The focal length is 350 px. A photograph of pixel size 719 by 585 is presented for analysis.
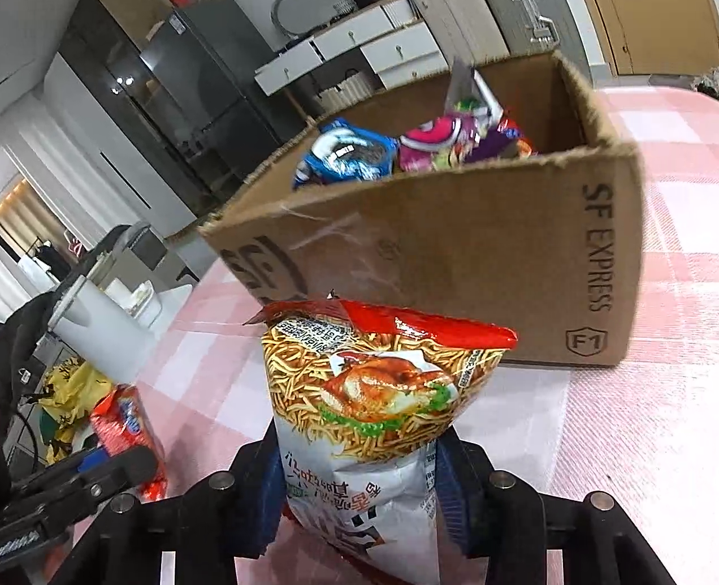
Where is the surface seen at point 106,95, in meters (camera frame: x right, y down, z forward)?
(-2.196, -1.822, 2.075)

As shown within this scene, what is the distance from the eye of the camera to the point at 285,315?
0.115m

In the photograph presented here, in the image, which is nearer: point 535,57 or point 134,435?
point 134,435

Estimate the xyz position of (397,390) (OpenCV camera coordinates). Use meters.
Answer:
(0.010, 0.025, 0.085)

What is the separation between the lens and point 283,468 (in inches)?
3.78

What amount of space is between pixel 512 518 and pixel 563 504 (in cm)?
2.0

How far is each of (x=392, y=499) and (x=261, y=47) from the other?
2.751m

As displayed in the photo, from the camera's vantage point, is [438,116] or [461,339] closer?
[461,339]

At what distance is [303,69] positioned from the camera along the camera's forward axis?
1.756 meters

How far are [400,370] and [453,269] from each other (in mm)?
57

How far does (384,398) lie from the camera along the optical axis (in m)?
0.085

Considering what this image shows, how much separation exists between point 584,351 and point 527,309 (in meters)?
0.040

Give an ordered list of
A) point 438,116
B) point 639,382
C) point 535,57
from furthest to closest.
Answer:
1. point 438,116
2. point 535,57
3. point 639,382

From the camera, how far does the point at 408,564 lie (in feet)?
0.292

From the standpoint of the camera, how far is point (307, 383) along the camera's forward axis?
3.66 inches

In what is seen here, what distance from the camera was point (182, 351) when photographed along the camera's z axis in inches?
14.45

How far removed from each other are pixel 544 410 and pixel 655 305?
92 mm

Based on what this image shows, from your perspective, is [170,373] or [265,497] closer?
[265,497]

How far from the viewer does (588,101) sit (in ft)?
0.318

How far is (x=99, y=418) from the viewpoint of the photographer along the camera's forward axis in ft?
0.462

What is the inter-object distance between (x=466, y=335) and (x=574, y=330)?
7.0 cm

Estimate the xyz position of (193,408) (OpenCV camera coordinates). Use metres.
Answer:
(-0.153, 0.103, 0.280)

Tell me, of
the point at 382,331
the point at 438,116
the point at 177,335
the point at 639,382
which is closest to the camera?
the point at 382,331
